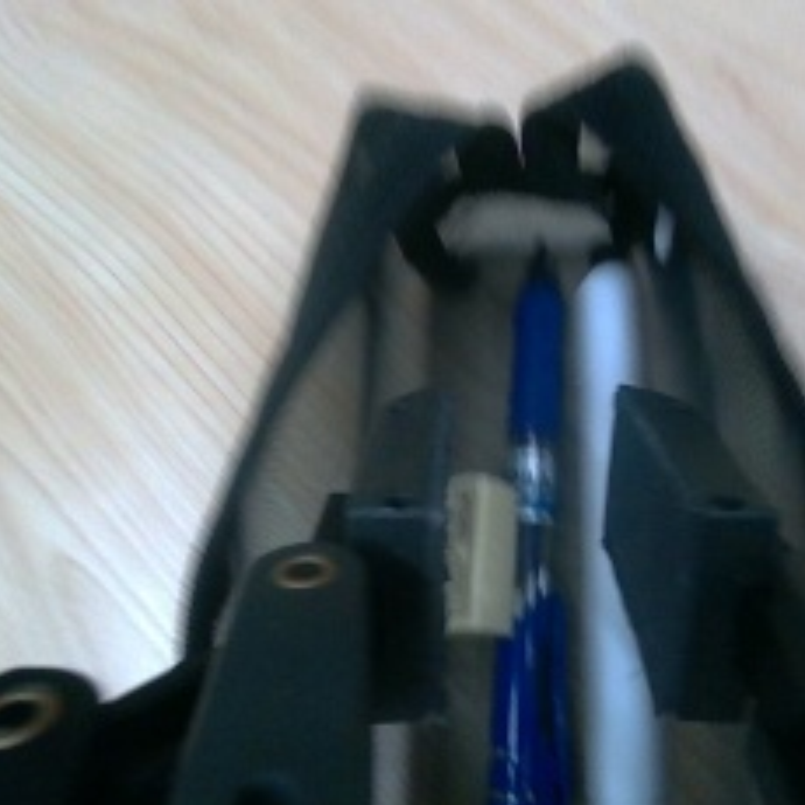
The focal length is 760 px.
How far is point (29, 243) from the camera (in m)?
0.23
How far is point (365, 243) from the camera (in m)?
0.13
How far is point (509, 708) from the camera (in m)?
0.16
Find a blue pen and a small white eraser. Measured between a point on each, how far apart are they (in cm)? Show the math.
Blue pen: pixel (530, 642), depth ≈ 15.9 cm
Small white eraser: pixel (477, 495), depth ≈ 16.6 cm
Difference across the image ≈ 3.2 cm
Depth difference = 16.6 - 15.9 = 0.7 cm
Straight-line distance = √(difference across the image² + depth difference²) = √(3.2² + 0.7²) = 3.3 cm
